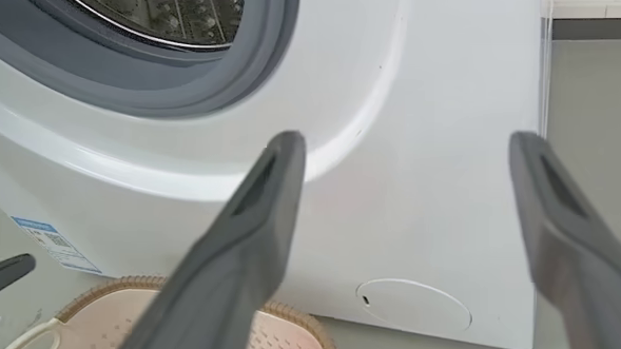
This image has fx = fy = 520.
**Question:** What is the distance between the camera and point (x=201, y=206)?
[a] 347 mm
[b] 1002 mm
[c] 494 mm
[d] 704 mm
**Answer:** [c]

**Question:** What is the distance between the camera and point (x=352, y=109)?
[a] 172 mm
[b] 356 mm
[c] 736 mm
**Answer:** [b]

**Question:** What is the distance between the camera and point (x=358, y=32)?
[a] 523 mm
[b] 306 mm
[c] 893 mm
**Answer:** [b]

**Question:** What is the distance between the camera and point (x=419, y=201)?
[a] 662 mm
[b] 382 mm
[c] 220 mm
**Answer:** [b]

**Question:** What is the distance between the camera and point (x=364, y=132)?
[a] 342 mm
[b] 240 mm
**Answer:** [a]

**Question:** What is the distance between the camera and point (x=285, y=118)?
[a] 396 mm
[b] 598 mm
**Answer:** [a]

